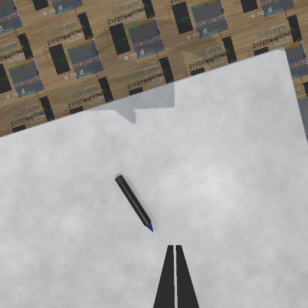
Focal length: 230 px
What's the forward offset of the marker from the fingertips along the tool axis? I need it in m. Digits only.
0.245
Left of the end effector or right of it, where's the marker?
left
